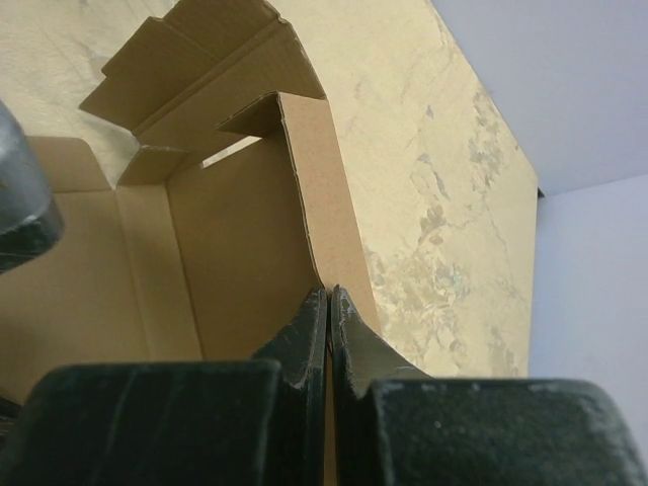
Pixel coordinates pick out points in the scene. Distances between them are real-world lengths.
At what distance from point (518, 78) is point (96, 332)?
652mm

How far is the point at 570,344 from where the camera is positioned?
1.984 feet

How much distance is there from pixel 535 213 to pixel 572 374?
282mm

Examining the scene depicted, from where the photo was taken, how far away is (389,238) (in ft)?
1.29

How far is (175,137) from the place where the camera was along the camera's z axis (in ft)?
0.66

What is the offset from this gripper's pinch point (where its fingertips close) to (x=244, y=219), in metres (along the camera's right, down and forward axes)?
(-0.041, -0.032, 0.043)

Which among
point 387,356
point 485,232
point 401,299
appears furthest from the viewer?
point 485,232

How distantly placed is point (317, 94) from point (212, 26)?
1.87 inches

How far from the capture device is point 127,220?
22.1 centimetres

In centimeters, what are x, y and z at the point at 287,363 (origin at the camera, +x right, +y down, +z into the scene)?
(-0.9, 2.3, 7.9)

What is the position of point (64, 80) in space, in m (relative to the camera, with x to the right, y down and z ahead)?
(-0.144, -0.091, 0.212)

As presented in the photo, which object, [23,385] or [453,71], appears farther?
[453,71]

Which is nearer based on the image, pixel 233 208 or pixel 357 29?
pixel 233 208

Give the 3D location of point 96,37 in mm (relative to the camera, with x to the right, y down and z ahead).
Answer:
(-136, -122, 228)

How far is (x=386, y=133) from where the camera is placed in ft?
1.38

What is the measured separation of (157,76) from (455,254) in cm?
38.9

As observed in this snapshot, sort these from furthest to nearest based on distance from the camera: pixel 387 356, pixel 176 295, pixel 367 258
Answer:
pixel 367 258, pixel 176 295, pixel 387 356

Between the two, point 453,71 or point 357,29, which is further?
point 453,71

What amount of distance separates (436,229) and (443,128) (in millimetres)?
146

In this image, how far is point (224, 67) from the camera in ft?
0.55

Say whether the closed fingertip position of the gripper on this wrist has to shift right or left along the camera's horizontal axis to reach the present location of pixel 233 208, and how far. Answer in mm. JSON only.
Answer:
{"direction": "left", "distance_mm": 47}

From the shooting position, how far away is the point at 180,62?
0.545ft

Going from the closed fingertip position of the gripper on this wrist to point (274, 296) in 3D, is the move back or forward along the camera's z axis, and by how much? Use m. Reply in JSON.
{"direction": "forward", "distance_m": 0.035}

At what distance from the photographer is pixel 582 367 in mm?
576

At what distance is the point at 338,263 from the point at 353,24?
1.152ft

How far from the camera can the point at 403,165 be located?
1.416 ft

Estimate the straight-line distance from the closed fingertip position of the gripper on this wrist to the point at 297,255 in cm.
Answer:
3.1
